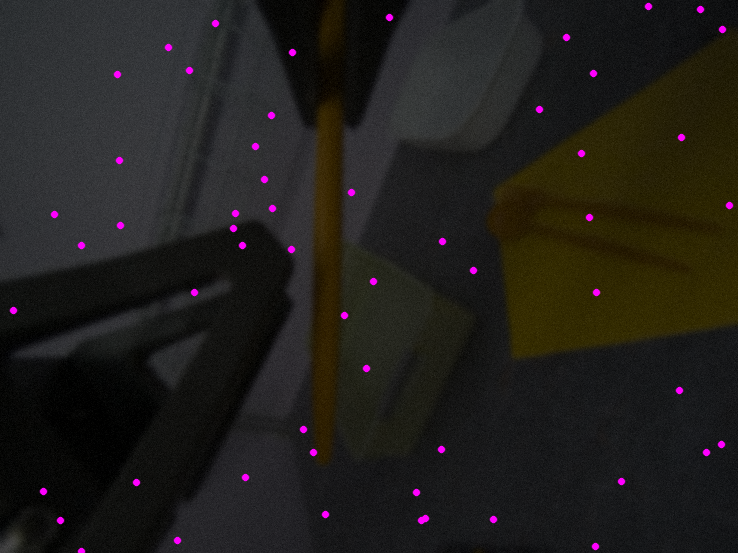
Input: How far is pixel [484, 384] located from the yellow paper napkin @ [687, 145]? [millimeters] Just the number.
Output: 245
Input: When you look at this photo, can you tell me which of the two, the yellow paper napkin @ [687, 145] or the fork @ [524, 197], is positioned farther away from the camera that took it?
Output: fork
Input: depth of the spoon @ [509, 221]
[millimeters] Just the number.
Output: 361
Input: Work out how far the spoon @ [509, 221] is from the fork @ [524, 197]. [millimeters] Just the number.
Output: 32
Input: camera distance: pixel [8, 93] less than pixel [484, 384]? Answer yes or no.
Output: No
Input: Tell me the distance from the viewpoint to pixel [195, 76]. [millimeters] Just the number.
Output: 538
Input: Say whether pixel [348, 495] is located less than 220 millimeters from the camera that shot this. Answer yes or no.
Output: No
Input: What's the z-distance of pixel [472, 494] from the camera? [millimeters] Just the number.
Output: 320
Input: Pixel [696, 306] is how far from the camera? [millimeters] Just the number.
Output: 232
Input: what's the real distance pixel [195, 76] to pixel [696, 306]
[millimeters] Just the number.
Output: 707
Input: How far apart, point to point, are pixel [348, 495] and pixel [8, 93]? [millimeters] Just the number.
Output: 836
